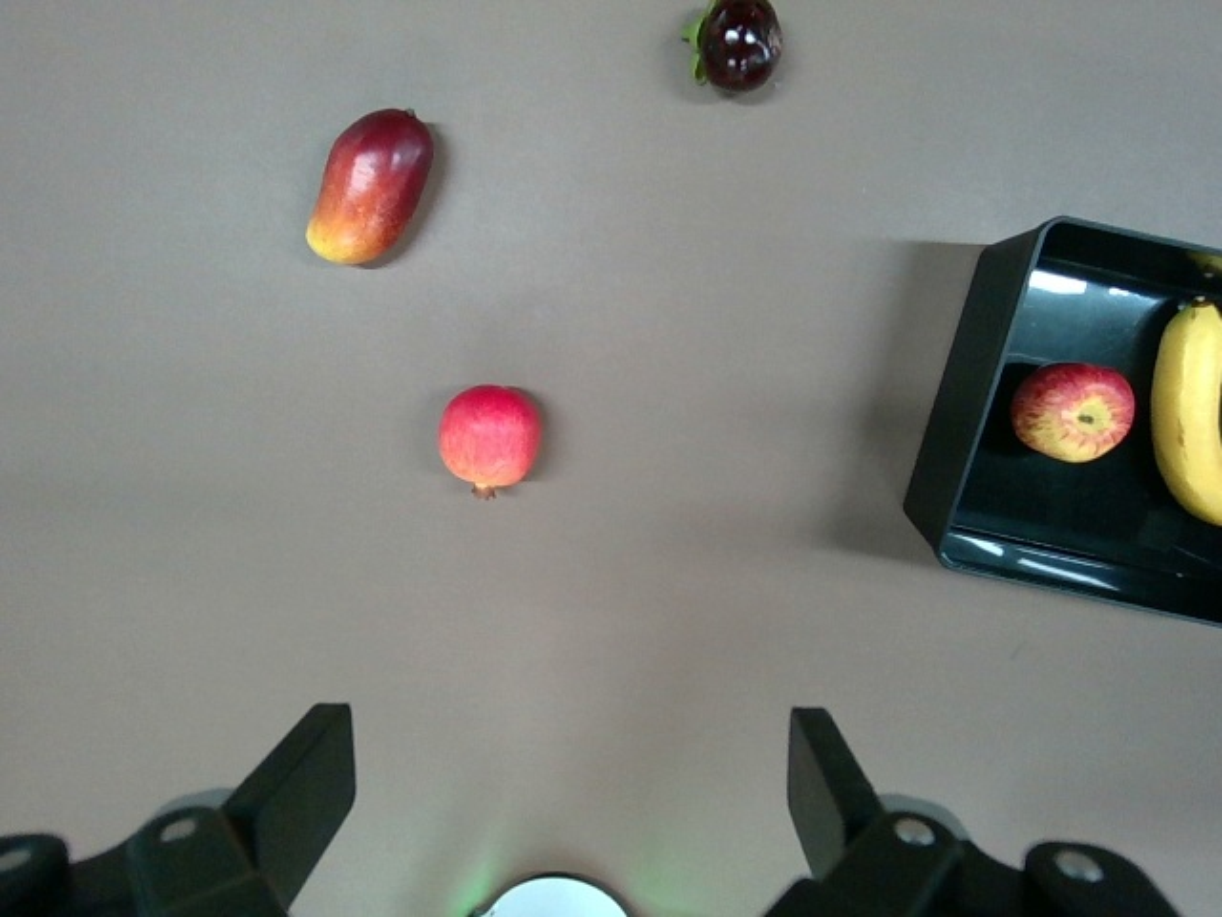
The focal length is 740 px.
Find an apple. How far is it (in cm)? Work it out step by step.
Location: (1072, 409)
Edge pixels: (1073, 363), (1073, 461)
Apparent span = 461 - 363 = 98 px
Real span ≈ 7.0 cm
Distance from the camera = focal length * real span / apparent span = 740 * 7.0 / 98 = 52.9 cm
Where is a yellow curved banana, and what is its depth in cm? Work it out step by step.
Location: (1186, 396)
Edge pixels: (1186, 306), (1186, 509)
Apparent span = 509 - 306 = 203 px
Real span ≈ 15.6 cm
Distance from the camera = focal length * real span / apparent span = 740 * 15.6 / 203 = 56.9 cm
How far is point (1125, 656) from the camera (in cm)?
63.4
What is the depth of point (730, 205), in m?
0.562
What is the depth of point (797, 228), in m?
0.565
